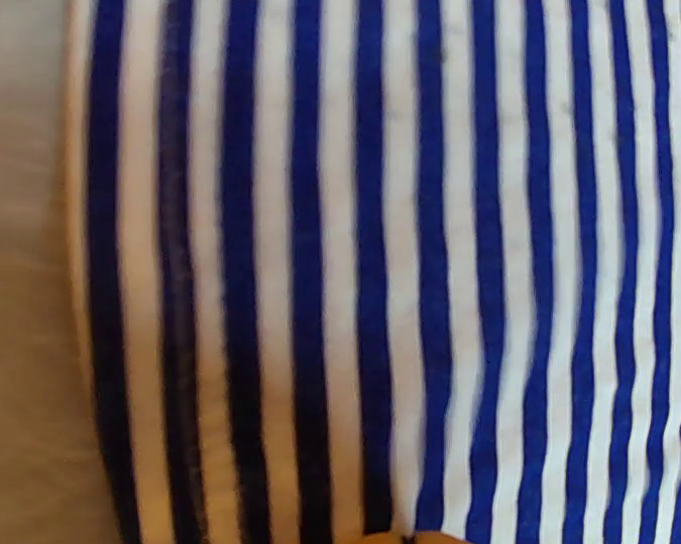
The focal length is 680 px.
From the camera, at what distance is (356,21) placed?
9.0cm

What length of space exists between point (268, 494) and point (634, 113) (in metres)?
0.086

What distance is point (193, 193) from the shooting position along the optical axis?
8.5 centimetres

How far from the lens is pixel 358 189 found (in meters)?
0.092

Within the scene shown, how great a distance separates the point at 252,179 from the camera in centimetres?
8.8

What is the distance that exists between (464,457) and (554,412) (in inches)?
0.69

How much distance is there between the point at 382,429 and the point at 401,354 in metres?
0.011

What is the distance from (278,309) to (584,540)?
72 mm

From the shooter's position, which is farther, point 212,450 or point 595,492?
point 595,492

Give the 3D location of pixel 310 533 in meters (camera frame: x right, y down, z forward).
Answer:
(-0.005, 0.038, 0.094)

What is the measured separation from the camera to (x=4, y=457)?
7.9 centimetres

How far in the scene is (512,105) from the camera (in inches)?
3.90

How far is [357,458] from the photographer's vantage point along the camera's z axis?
95 millimetres

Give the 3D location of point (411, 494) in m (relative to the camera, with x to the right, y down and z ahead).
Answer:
(0.010, 0.034, 0.098)

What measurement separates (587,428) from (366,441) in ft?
0.134

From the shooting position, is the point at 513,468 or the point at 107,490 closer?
the point at 107,490

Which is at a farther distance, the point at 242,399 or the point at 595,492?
the point at 595,492

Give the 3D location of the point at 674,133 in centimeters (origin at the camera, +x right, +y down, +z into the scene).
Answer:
(6.1, -2.4, 11.1)

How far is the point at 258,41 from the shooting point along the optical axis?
86 millimetres

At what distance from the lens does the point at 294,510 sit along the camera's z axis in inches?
3.65
